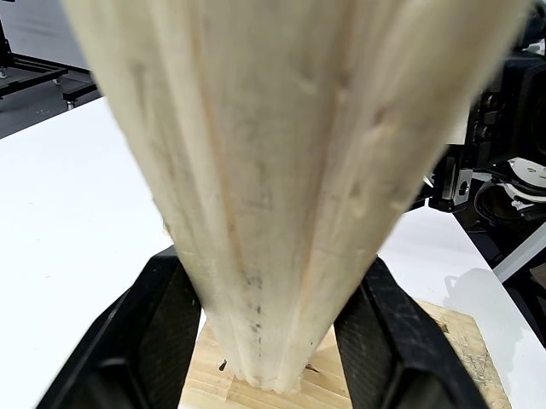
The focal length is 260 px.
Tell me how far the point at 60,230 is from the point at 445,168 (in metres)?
0.300

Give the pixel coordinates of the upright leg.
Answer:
(274, 169)

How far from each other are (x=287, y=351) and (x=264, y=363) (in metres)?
0.018

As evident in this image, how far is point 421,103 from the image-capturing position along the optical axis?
0.033 m

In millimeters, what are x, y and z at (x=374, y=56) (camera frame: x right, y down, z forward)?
(12, -20, 31)

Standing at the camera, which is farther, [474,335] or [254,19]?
[474,335]

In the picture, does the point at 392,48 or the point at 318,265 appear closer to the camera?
the point at 392,48

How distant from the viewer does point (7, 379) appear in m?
0.149

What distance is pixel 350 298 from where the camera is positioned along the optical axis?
0.067m

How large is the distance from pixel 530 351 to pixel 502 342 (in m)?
0.033

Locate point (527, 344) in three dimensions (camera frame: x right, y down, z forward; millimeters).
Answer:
(273, 130, 274)

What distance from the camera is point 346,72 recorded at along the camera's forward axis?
3.2 cm

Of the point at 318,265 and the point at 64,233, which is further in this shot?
the point at 64,233

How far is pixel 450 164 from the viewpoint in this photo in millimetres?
134

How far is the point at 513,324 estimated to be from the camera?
291 millimetres

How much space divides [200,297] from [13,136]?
1.283 ft

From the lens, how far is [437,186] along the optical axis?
141mm

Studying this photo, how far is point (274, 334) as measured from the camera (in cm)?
7.7
